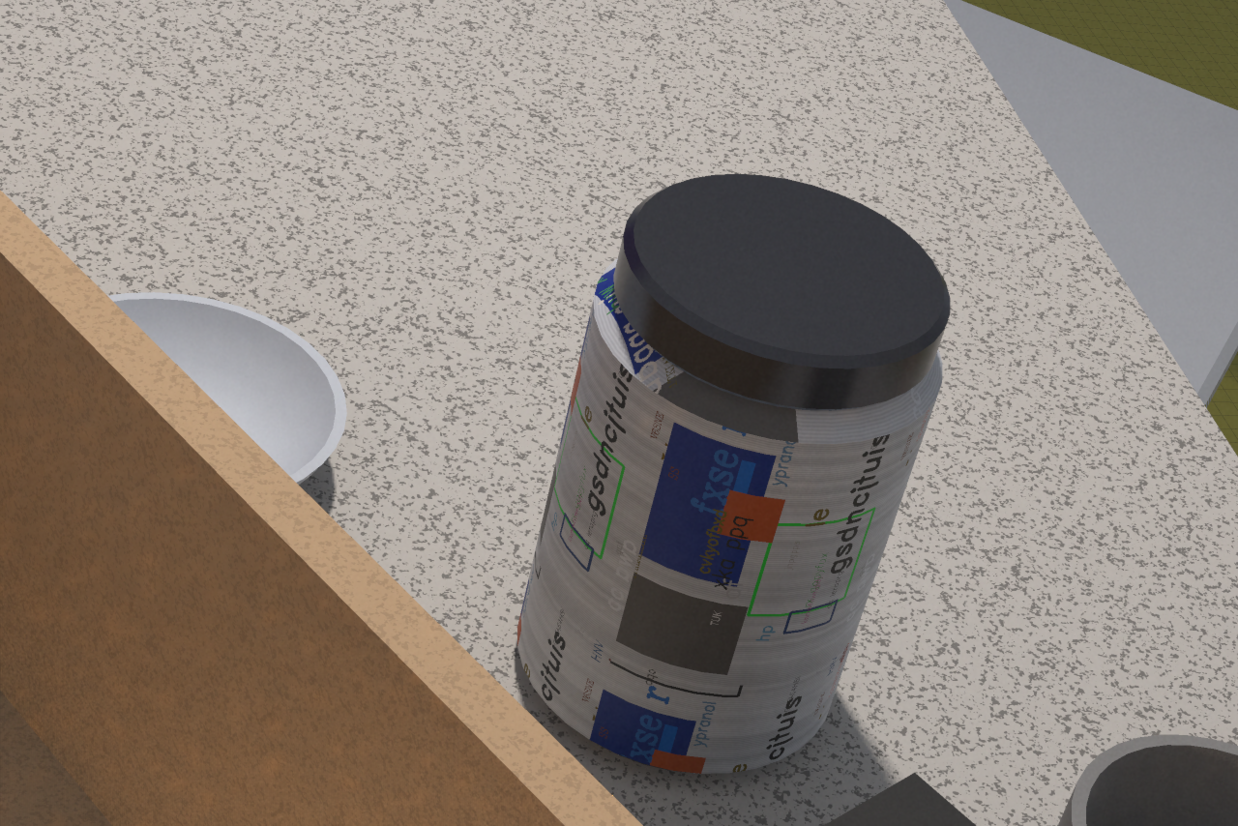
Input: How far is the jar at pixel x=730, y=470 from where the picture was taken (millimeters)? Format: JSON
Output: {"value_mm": 522}
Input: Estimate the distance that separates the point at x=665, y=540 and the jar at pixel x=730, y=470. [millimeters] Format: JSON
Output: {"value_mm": 26}
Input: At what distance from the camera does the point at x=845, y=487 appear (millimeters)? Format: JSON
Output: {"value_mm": 529}
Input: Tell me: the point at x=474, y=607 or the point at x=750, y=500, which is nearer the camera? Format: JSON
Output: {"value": "point at x=750, y=500"}
